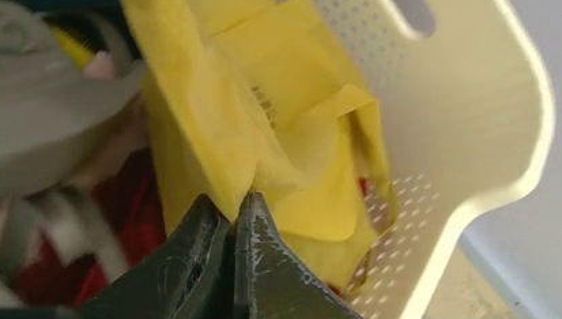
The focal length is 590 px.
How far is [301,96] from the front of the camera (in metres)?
0.328

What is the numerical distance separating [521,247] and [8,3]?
0.471m

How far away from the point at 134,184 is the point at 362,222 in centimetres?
12.5

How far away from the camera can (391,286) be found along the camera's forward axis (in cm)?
29.6

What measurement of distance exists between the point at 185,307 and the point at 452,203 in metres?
0.259

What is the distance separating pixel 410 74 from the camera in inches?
14.73

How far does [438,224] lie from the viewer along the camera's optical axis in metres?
0.312

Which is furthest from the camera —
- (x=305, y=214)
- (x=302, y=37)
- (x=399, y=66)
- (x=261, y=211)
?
(x=399, y=66)

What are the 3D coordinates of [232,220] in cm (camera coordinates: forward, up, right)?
(12.3, -1.2, -1.0)

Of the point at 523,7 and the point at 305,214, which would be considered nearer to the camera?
the point at 305,214

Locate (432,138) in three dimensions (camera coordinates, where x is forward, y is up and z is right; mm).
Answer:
(370, 14, 94)

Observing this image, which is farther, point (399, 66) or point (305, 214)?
point (399, 66)

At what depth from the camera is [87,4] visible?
0.963ft

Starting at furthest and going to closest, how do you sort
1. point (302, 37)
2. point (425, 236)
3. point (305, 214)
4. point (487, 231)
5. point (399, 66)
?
point (487, 231)
point (399, 66)
point (302, 37)
point (425, 236)
point (305, 214)

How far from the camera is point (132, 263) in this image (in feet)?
0.836

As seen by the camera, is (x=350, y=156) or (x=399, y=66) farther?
(x=399, y=66)

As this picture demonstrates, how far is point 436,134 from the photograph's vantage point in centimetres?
36.9

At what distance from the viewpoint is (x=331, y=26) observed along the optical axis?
38.5 centimetres

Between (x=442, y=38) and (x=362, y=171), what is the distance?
0.093 m

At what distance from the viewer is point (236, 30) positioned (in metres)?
0.323

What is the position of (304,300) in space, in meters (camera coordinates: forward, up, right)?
(0.083, -0.019, 0.003)

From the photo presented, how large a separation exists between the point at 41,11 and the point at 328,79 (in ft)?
0.530

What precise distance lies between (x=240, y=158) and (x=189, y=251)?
0.039m
